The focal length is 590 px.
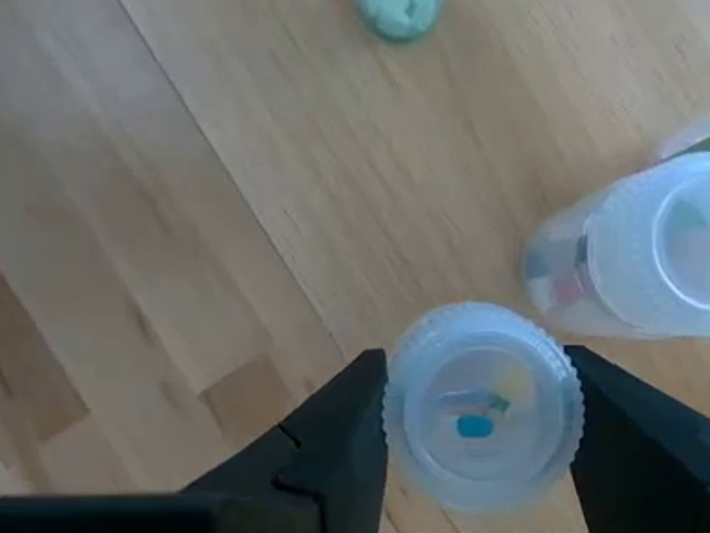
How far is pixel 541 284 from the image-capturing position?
139 mm

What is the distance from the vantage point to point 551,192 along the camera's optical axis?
15.6cm

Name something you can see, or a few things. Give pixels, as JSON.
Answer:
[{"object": "clear bottle", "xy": [479, 405]}]

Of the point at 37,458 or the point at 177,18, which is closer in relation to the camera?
the point at 177,18

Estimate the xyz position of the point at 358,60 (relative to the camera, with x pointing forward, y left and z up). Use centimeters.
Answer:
(15.6, -0.1, 5.5)

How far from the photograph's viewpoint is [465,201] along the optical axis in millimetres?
153

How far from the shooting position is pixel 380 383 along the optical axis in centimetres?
9.0

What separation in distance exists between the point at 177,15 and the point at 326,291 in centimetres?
8.0

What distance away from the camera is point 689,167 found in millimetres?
95

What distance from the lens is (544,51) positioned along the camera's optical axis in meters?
0.16

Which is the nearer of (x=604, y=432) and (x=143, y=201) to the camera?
(x=604, y=432)

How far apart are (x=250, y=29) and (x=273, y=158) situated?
3.5cm

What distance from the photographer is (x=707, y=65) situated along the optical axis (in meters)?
0.16

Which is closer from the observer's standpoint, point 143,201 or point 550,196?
point 550,196

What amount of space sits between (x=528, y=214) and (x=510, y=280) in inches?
0.75

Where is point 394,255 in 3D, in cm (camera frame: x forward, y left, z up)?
(15.1, -1.1, 0.3)

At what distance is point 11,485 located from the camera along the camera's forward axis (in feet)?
0.93

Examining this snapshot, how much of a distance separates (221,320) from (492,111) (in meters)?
0.18
